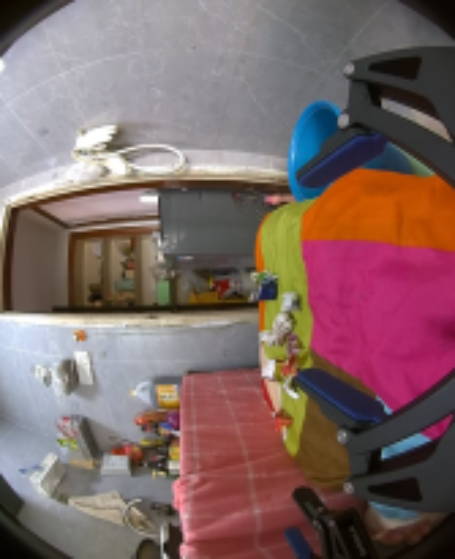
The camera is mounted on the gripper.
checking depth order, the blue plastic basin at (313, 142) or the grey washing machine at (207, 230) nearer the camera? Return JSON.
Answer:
{"estimate": "blue plastic basin"}
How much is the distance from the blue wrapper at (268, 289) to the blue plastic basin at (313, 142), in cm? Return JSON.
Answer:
{"estimate_cm": 44.0}
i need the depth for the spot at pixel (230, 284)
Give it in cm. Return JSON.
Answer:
{"estimate_cm": 186.5}
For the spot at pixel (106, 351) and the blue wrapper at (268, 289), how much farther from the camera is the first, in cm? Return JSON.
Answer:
{"estimate_cm": 38.0}
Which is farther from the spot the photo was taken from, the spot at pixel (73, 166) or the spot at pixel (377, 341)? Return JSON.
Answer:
{"estimate": "spot at pixel (73, 166)"}
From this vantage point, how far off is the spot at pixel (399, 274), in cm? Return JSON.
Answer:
{"estimate_cm": 15.9}
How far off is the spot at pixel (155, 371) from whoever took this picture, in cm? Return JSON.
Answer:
{"estimate_cm": 86.2}
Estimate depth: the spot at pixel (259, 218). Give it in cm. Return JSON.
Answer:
{"estimate_cm": 137.6}
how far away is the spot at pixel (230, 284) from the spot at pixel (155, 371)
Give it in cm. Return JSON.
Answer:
{"estimate_cm": 112.0}
